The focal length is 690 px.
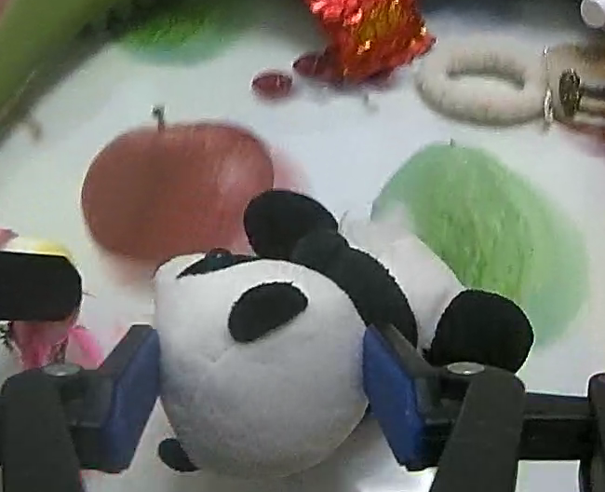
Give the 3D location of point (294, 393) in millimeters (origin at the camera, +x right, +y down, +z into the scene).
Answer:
(-1, 28, 131)

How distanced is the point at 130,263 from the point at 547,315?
16.3 cm

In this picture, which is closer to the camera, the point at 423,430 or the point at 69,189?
the point at 423,430

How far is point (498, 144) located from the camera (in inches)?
12.09

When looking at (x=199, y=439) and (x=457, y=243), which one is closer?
(x=199, y=439)

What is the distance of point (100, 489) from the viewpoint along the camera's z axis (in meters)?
0.211

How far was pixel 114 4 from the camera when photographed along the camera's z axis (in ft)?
1.146

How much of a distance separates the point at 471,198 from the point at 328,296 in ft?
0.543

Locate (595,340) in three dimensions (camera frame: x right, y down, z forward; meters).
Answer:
(0.109, 0.037, 0.241)

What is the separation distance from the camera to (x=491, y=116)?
12.32 inches

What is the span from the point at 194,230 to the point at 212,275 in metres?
0.140

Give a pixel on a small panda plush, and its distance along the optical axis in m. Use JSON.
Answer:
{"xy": [275, 345], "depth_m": 0.131}

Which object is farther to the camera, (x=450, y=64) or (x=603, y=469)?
(x=450, y=64)

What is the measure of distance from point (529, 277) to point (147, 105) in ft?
0.642

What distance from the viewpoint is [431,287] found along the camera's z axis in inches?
6.50

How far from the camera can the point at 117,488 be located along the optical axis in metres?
0.211

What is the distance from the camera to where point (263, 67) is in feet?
1.128

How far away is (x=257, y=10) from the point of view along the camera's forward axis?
0.374 meters
